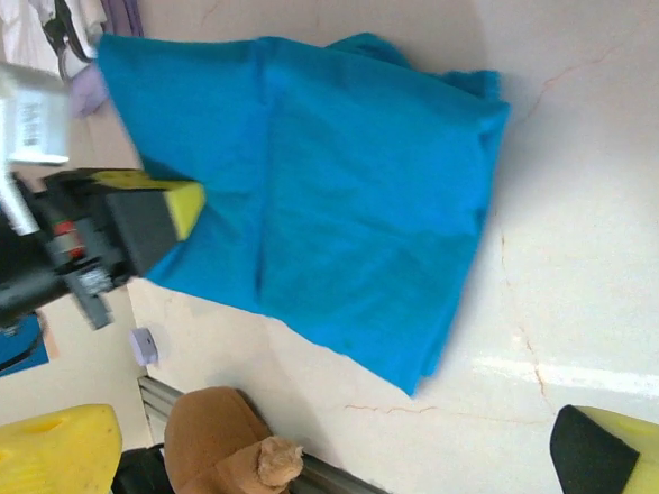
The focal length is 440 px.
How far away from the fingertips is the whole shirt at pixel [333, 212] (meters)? 0.171 m
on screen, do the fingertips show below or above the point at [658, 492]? above
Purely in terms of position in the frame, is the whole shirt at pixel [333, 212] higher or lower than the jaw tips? higher
